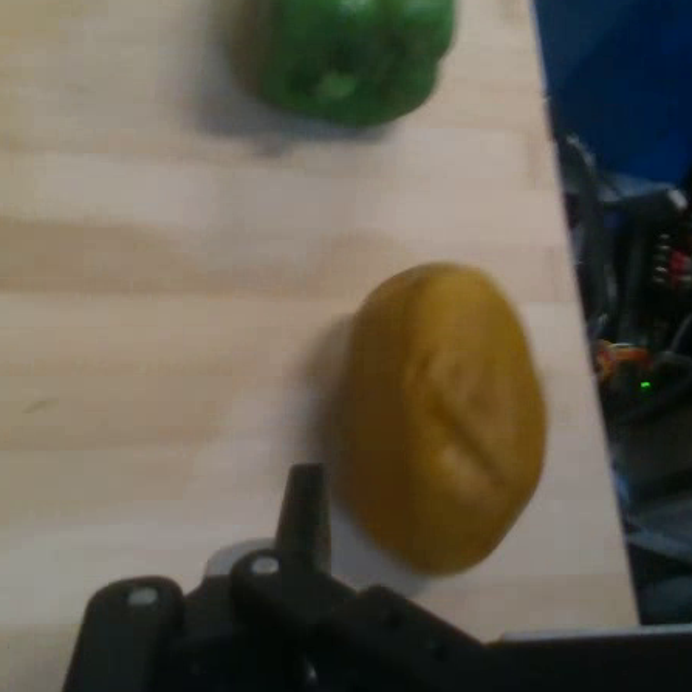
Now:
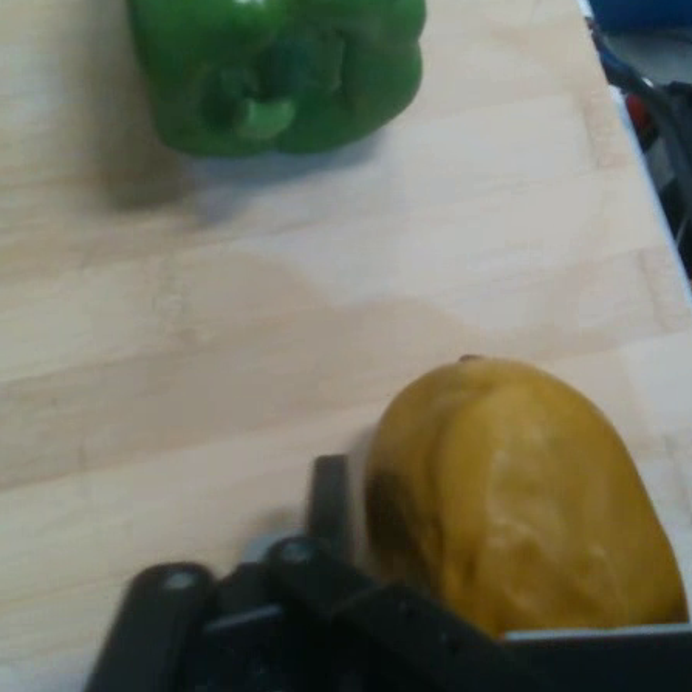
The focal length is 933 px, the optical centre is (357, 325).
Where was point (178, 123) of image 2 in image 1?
[273, 77]
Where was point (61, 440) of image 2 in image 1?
[144, 269]
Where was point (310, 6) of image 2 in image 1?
[384, 19]
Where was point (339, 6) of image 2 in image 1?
[402, 24]
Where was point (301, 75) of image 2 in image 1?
[362, 64]
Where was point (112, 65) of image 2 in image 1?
[219, 37]
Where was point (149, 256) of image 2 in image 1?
[223, 166]
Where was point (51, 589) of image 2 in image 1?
[123, 362]
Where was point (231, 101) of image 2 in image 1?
[313, 73]
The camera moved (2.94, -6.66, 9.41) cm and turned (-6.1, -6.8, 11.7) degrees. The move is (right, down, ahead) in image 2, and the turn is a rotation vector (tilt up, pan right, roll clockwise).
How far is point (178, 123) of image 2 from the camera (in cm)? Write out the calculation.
Same point in image 1: (273, 77)
Lens distortion: small
Without the rotation = (273, 77) rotated by (6.1, 6.8, -11.7) degrees = (322, -18)
Parallax in x = 322 - 178 = 144 px
Pixels from centre = 322 - 357 = -35 px
Depth = (focal length × move right - pixels from centre × move ahead) / parallax = (933 × 2.94 - (-35) × 9.41) / 144 = (2743.02 - (-329.35)) / 144 = 3072.37 / 144 = 21.3 cm
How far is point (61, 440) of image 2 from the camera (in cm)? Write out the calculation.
Same point in image 1: (144, 269)
Lens distortion: small
Without the rotation = (144, 269) rotated by (6.1, 6.8, -11.7) degrees = (239, 204)
Parallax in y = 204 - 440 = -236 px
Pixels from centre = 204 - 325 = -121 px
Depth = (focal length × move down - pixels from centre × move ahead) / parallax = (933 × (-6.66) - (-121) × 9.41) / (-236) = (-6213.78 - (-1138.61)) / (-236) = -5075.17 / (-236) = 21.5 cm
